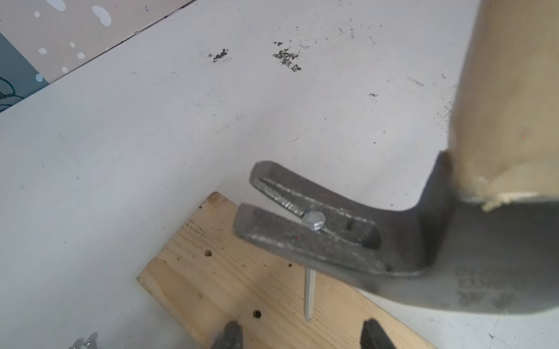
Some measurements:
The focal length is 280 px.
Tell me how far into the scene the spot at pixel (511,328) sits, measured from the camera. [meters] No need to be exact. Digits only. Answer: 0.19
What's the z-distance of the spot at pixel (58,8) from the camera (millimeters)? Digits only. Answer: 399
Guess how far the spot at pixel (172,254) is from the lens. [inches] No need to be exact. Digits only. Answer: 8
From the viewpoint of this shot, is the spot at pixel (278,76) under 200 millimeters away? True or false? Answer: false
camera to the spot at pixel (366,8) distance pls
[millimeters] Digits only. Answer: 410
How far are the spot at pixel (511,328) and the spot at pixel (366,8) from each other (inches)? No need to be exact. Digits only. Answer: 16
